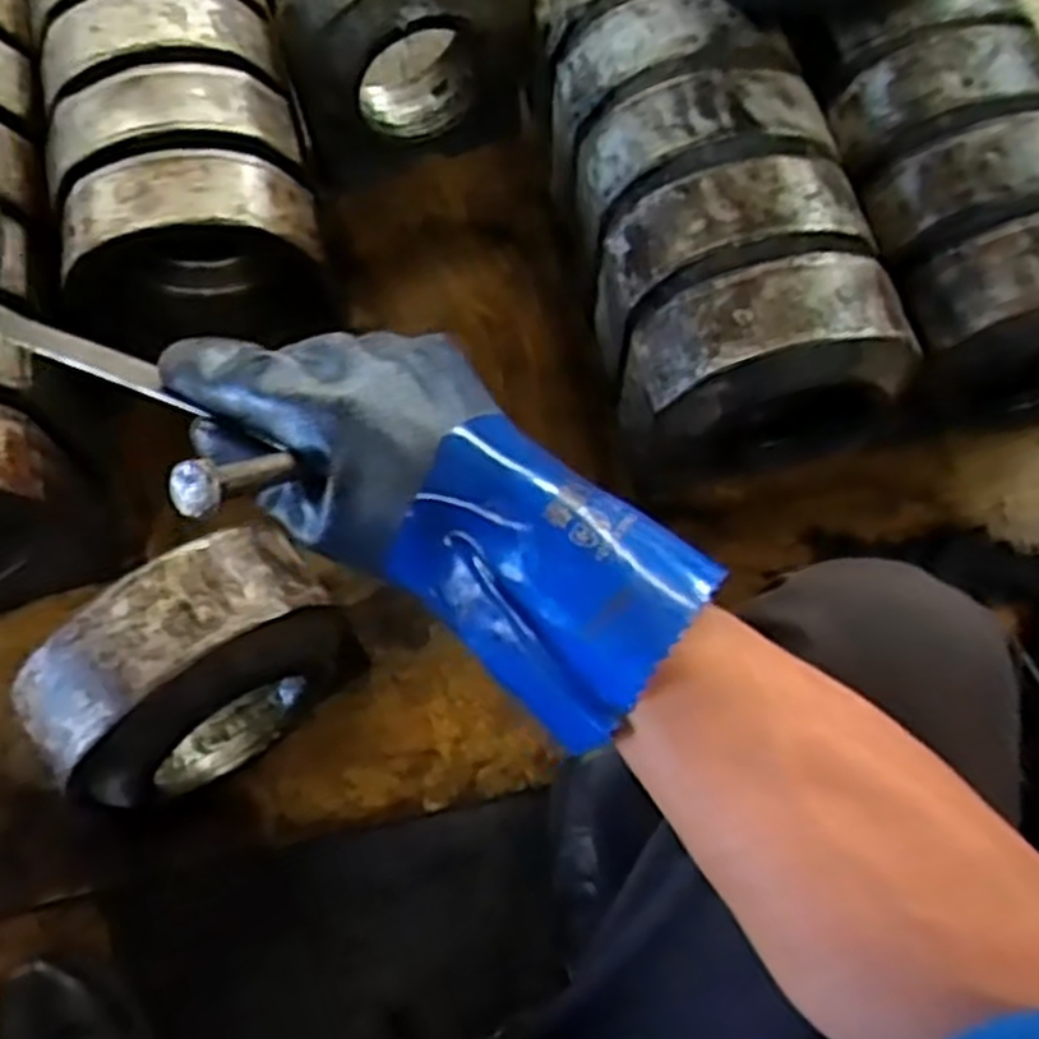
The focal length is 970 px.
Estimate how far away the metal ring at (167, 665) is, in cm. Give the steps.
Endpoints: (43, 762), (323, 585)
Actual span ≈ 24.5 cm
Span in the image = sqrt((323 - 43)^2 + (762 - 585)^2) = 331 px
Distance = focal length * actual span / span in the image = 970 * 24.5 / 331 = 71.8 cm
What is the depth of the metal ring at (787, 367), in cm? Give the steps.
Endpoints: (617, 412), (912, 328)
Actual span ≈ 26.0 cm
Span in the image = sqrt((912 - 617)^2 + (412 - 328)^2) = 307 px
Distance = focal length * actual span / span in the image = 970 * 26.0 / 307 = 82.1 cm
